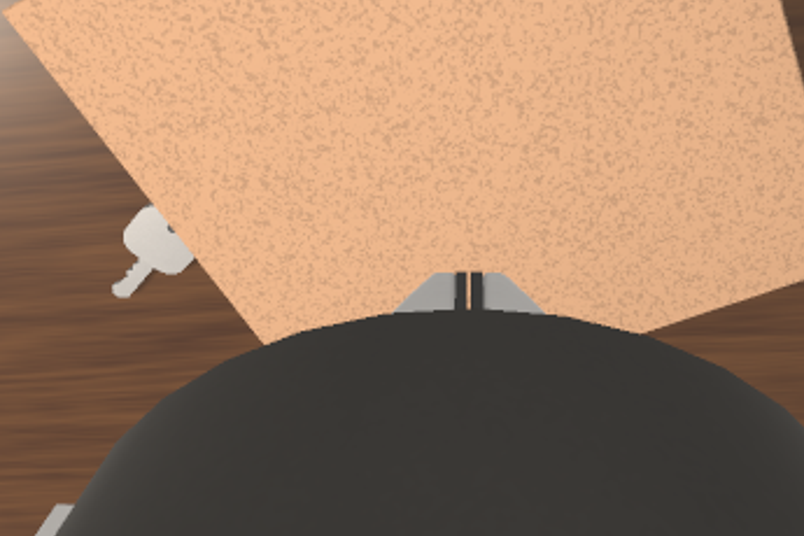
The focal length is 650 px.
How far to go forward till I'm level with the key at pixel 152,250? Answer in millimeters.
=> 99 mm
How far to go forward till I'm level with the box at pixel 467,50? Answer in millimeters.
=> 71 mm
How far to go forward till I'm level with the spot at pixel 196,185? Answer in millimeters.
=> 77 mm
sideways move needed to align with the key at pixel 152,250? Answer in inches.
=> 4.6 in left
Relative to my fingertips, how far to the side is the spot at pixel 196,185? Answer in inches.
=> 3.4 in left
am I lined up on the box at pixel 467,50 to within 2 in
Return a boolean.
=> true
